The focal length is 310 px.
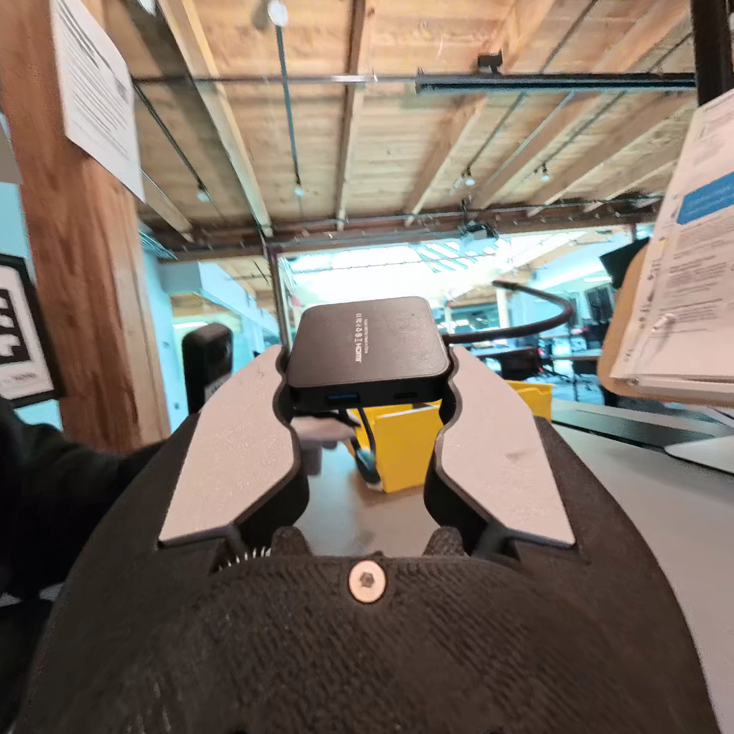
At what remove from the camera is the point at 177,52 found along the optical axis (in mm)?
2403

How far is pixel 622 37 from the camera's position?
278.5 centimetres

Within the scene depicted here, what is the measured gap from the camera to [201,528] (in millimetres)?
61

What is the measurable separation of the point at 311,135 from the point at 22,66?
11.055 feet

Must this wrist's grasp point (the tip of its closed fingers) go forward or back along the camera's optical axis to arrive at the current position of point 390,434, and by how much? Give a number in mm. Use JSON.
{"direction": "forward", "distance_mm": 240}

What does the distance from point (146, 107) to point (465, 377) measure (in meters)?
4.18

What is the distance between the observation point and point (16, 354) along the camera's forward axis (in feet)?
2.04

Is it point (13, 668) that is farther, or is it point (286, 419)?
point (13, 668)

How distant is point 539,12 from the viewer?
2.19 meters

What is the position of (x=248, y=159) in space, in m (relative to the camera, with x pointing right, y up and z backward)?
(-1.336, 2.338, -3.477)

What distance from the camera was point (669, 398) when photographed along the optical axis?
0.35m

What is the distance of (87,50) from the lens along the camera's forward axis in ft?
2.59

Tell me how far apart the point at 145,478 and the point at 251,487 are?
25mm

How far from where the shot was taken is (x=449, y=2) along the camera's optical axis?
7.542 ft

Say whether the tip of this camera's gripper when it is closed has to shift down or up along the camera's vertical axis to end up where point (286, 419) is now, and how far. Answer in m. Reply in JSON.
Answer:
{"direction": "down", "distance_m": 0.026}

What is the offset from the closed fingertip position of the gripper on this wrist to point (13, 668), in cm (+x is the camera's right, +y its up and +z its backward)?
(-26.0, -23.0, -8.2)

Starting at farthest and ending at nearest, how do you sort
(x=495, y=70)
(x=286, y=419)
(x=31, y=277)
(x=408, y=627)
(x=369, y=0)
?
(x=495, y=70), (x=369, y=0), (x=31, y=277), (x=286, y=419), (x=408, y=627)

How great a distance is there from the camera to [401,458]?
0.39m

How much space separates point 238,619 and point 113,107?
1320mm

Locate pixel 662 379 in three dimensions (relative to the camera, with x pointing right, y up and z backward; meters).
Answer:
(0.337, -0.014, -0.351)

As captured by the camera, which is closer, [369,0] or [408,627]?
[408,627]

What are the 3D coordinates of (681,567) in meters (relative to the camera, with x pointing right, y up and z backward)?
(0.226, -0.144, -0.221)

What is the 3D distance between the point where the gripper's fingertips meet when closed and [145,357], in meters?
0.93

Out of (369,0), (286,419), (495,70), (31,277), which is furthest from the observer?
(495,70)

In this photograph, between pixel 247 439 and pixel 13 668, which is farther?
pixel 13 668

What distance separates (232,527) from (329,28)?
3.54 meters

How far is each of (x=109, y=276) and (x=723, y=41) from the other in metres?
1.40
